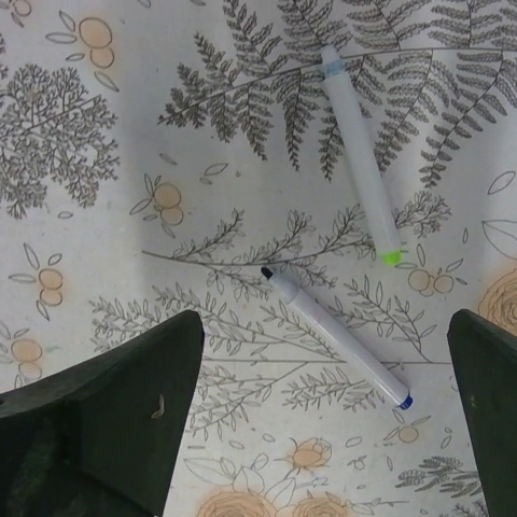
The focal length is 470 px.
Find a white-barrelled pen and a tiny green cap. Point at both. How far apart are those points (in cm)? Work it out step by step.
White-barrelled pen: pixel (295, 298), depth ~ 18.6 cm
Tiny green cap: pixel (391, 257), depth ~ 18.3 cm
Offset in the image plane ~ 4.1 cm
Depth offset = 18.6 - 18.3 = 0.3 cm
Distance = sqrt(offset in the image plane**2 + depth offset**2) = sqrt(4.1**2 + 0.3**2) = 4.1 cm
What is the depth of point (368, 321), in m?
0.198
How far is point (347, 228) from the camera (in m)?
0.184
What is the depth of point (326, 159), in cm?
17.5
